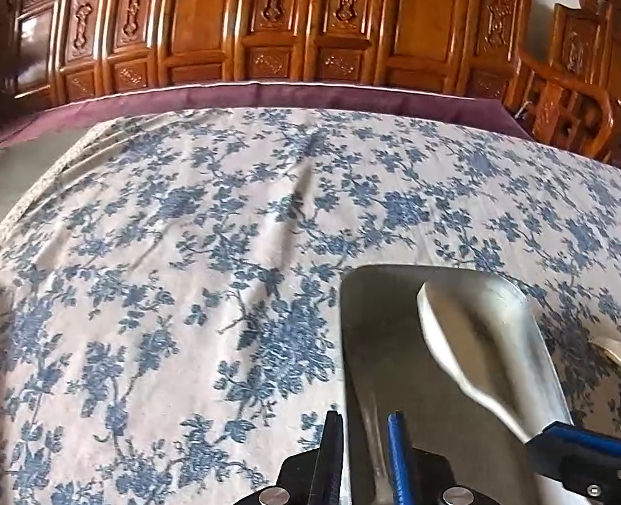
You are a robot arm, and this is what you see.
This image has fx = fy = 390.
Work out how far the steel tray located at 535,340 is from the camera's viewpoint. (Unit: centimeters) Roughly 19.9 cm.
Which is closer: the surface at 615,57, the metal fork located at 376,464? The metal fork located at 376,464.
Distance of the surface at 287,311 from the lens (centimeters)? Roughly 27.7 cm.
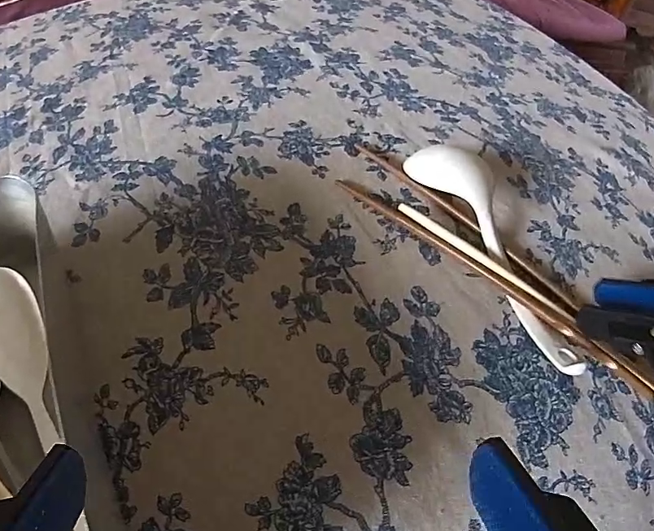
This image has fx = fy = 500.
Work out how far the surface at 447,229 is from the camera's viewpoint. (Unit: centimeters) Roughly 27.0 cm.
Which is closer: the surface at 340,145, the white spoon located at 8,325? The white spoon located at 8,325.
Distance of the metal tray located at 20,211 from the lens (centimeters)? Roughly 20.6 cm.
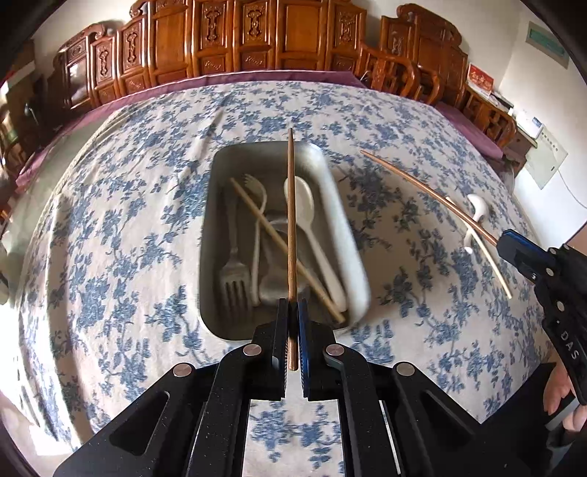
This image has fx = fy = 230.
Work out how far the surface at 265,239 is from the camera's viewpoint. (Unit: centimeters) Roughly 22.8 cm.
Which is closer: the surface at 116,152, the gray tray located at 220,176? The gray tray located at 220,176.
Distance of the surface at 246,204 from the lens (centimeters)? Roughly 23.6 cm.
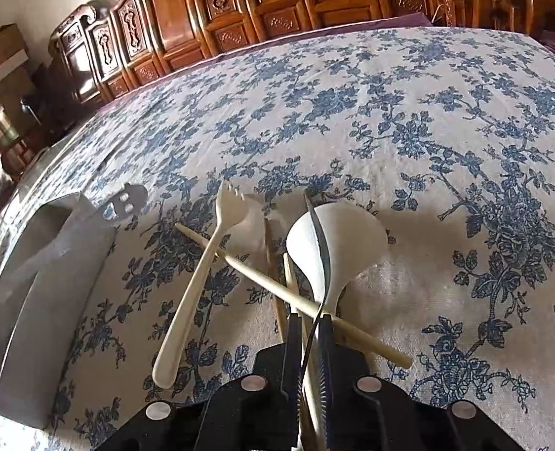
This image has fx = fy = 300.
Work out how far the metal spoon located at 316,256 is from the camera's viewpoint. (Unit: centimeters) Roughly 14.5 cm.
Which is closer: the surface at 288,163, the surface at 488,18? The surface at 288,163.
Distance of the surface at 432,212 from the lens (centimeters)? Roughly 16.5 cm.
